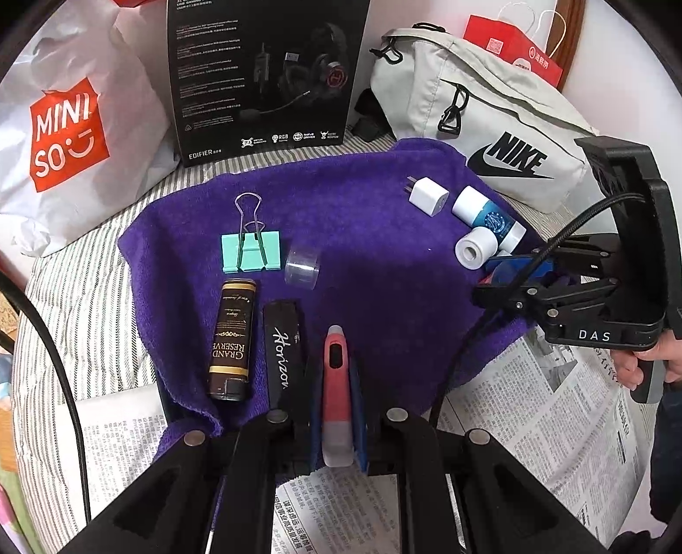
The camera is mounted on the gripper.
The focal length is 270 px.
1. Let me know the depth of the point at 493,156. Answer in mm. Reply in plain English.
I'd estimate 281 millimetres.
2. distance from camera to the point at 171,147, in mm? Reply in plain English.
The camera is 239 millimetres from the point at 171,147.
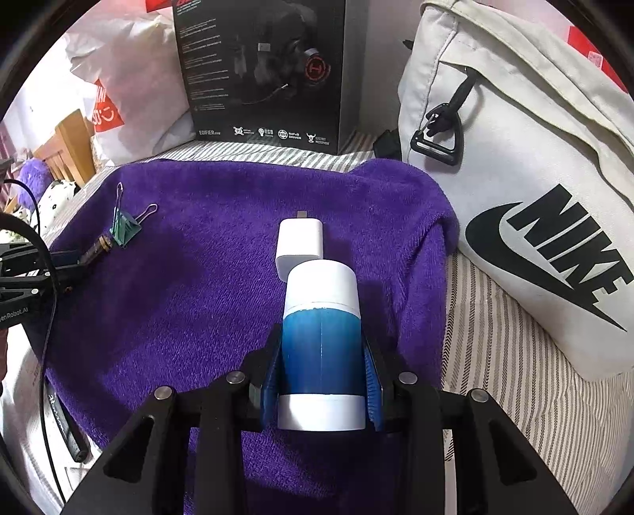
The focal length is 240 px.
3. Let me know the depth of the point at 461,176. Answer in mm. Reply in plain English.
I'd estimate 125 millimetres.
4. distance from camera to the point at 118,286, in mm? Reply in plain English.
The camera is 141 millimetres from the point at 118,286.
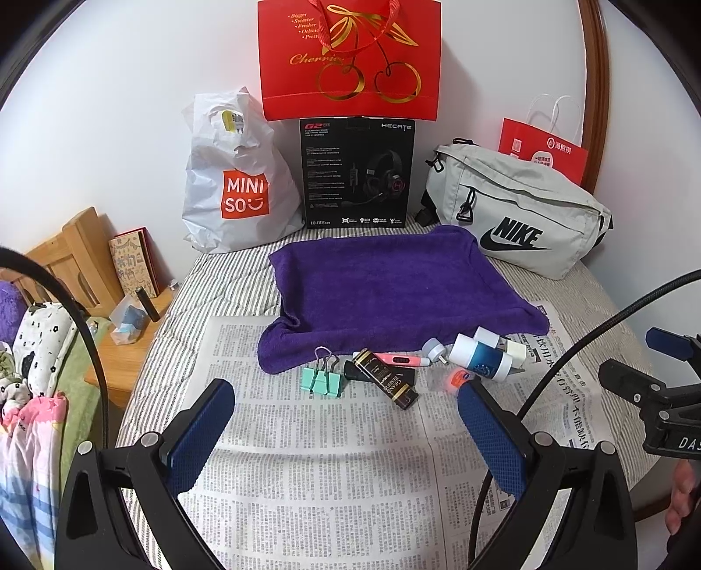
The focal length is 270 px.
5. Let me know the depth of the point at 313,400. Answer in mm. Reply in plain English.
I'd estimate 276 millimetres.
6. distance from camera to the point at 502,463, in mm? Reply in plain English.
The camera is 65 millimetres from the point at 502,463.
